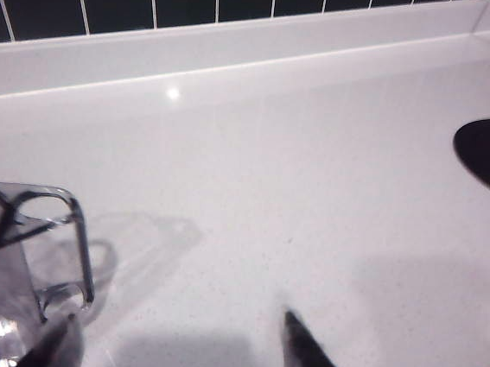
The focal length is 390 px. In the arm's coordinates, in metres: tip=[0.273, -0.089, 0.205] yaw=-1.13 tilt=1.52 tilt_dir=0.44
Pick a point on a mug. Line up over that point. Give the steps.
Mug: at (11, 263)
Spot straight below the gripper: below the picture
Gap right in the picture ≈ -0.096 m
Gap up in the picture ≈ 0.074 m
Picture right, in the arm's axes = (cos(yaw), sin(yaw)) = (cos(-1.13), sin(-1.13)) = (0.427, -0.904)
Picture up, in the arm's axes = (-sin(yaw), cos(yaw)) = (0.904, 0.427)
Move = gap right × picture right + gap up × picture up = -0.096 × (0.427, -0.904) + 0.074 × (0.904, 0.427) = (0.026, 0.118) m
Goal = tip + move = (0.273, -0.089) + (0.026, 0.118) = (0.299, 0.029) m
Length of the move = √(0.026² + 0.118²) = 0.121 m
Already lined up (within 0.02 m)? 0.121 ≥ 0.02, so no
